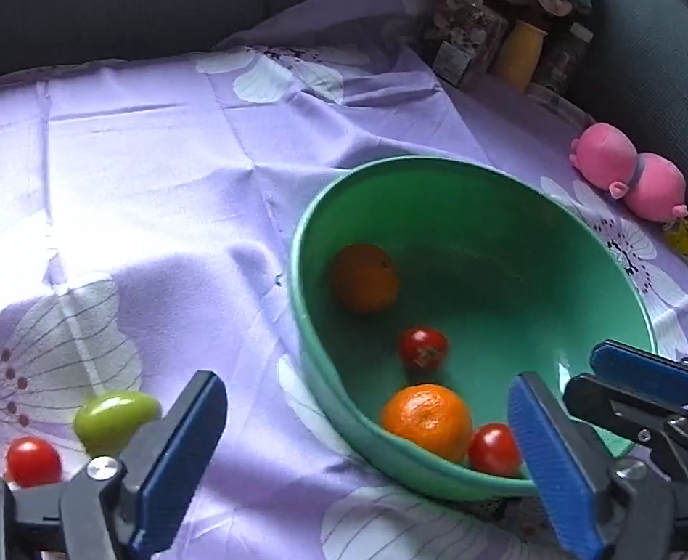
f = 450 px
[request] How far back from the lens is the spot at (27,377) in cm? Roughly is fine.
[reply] Roughly 18 centimeters from the viewpoint.
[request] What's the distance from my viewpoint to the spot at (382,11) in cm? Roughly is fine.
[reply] I'd say 51 centimeters.
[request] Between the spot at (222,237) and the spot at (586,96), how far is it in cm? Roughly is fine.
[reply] approx 66 centimeters
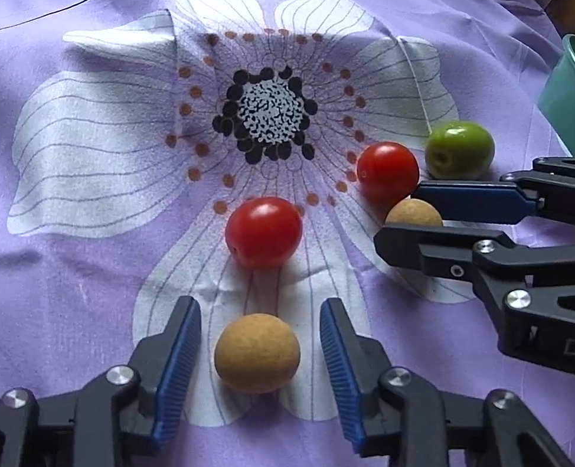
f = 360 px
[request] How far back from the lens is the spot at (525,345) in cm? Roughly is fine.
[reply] Roughly 8 centimeters from the viewpoint.
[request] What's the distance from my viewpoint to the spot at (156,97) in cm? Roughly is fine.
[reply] I'd say 14 centimeters.
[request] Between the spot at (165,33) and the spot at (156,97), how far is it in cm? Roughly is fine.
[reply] approx 4 centimeters
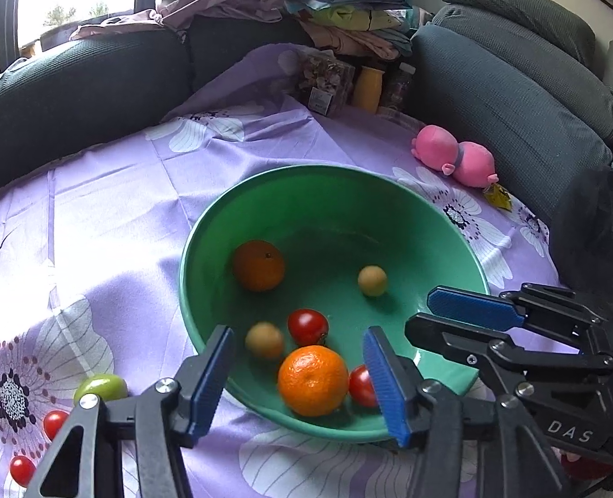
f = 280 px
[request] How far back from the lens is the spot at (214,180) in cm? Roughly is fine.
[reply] Roughly 30 centimeters from the viewpoint.
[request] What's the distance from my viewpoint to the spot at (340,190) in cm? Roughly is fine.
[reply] I'd say 24 centimeters.
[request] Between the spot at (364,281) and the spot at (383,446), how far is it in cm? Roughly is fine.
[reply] approx 13 centimeters
